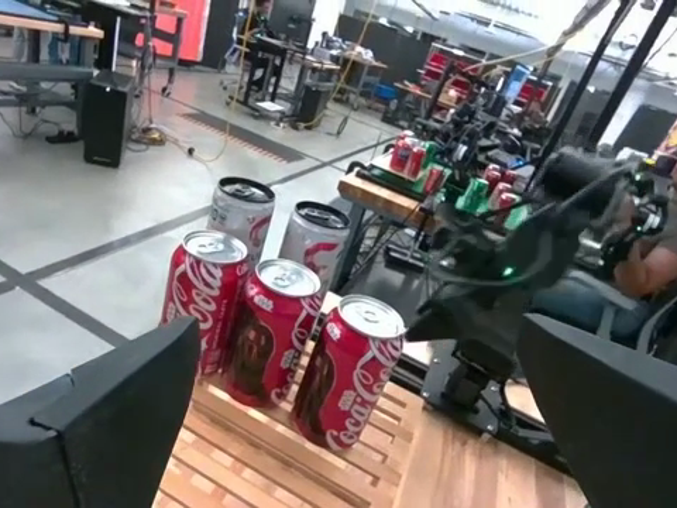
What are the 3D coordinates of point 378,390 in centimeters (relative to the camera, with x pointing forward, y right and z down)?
(36.1, 3.2, 10.8)

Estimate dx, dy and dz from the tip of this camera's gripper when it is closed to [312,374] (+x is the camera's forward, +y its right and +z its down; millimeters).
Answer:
(259, -27, 78)

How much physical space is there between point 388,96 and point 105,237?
411.5 cm

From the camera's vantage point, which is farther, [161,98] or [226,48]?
[226,48]

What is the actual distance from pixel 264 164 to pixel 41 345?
2872mm

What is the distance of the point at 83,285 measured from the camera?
6.565ft

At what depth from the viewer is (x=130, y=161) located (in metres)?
3.429

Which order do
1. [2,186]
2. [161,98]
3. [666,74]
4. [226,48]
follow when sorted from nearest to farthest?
[2,186] → [666,74] → [161,98] → [226,48]

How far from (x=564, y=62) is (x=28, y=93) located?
4.813 metres

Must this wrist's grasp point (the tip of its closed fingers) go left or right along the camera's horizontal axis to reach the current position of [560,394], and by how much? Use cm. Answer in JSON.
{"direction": "right", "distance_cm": 3.8}

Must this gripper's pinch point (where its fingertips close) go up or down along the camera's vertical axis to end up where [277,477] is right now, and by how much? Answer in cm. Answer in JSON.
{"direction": "down", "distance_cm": 15.4}

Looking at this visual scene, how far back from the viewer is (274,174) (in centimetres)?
405.8

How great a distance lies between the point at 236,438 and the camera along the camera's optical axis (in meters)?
0.371

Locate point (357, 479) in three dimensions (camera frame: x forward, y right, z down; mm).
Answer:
(371, 15, 184)

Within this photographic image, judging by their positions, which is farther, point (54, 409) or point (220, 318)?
point (220, 318)

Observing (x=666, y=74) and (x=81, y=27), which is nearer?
(x=81, y=27)

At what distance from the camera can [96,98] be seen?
3.076 m

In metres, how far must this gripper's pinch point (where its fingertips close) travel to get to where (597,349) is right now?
0.048

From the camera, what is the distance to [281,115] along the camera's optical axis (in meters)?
5.539

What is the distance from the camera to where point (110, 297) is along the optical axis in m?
1.990

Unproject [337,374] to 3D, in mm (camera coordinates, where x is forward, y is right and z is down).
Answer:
(350, -1, 93)

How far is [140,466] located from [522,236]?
41.0 centimetres

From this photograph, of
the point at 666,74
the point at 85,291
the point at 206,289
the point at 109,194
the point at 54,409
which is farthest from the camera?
the point at 666,74

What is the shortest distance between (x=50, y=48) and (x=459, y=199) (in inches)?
128.59

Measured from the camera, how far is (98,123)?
10.273 feet

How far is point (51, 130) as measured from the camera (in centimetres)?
342.3

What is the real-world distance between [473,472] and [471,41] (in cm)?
519.2
